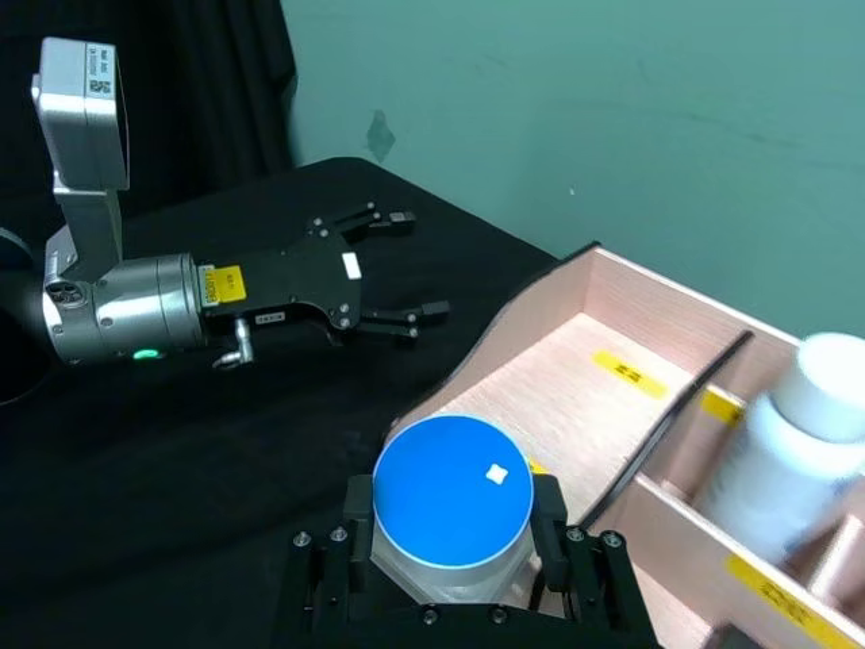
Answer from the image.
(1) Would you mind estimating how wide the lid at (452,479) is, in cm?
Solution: 4.6 cm
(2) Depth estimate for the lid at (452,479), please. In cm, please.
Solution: 15.7 cm
